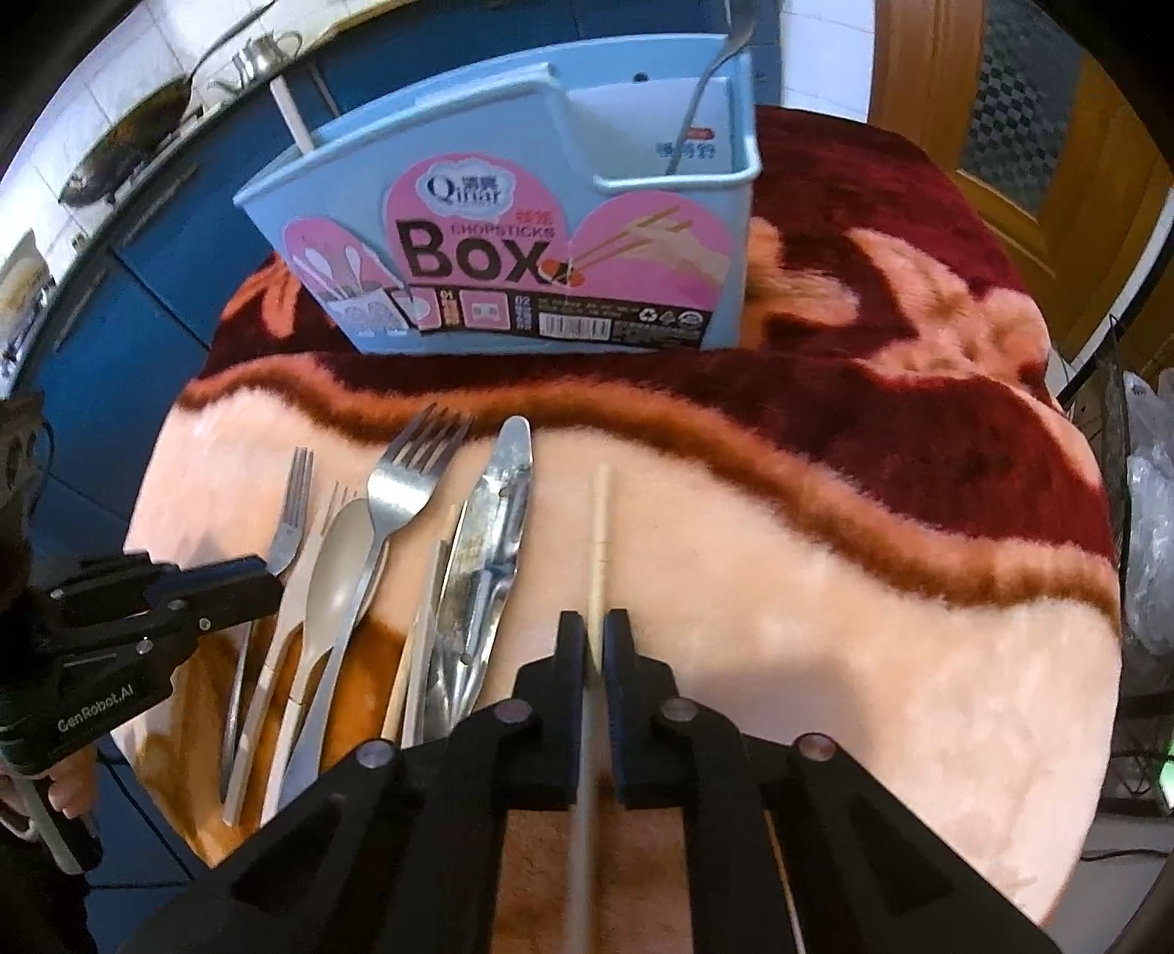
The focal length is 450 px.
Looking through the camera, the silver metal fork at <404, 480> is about 146mm away.
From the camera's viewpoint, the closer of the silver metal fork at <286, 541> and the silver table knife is the silver table knife.
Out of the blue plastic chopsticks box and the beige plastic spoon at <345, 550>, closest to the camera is the blue plastic chopsticks box.
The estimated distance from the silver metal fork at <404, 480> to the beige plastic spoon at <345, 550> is 34mm.
